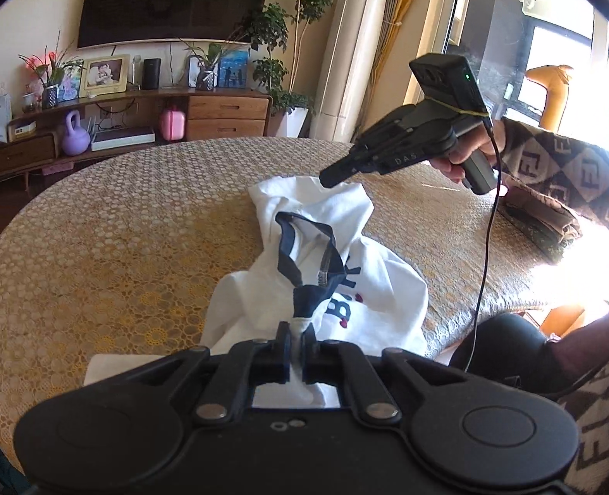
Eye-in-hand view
estimated depth of the point at (329, 123) (cm) = 187.4
which nearer the point at (286, 175) or the point at (54, 217) = point at (54, 217)
depth at the point at (530, 197) (cm) = 60.8
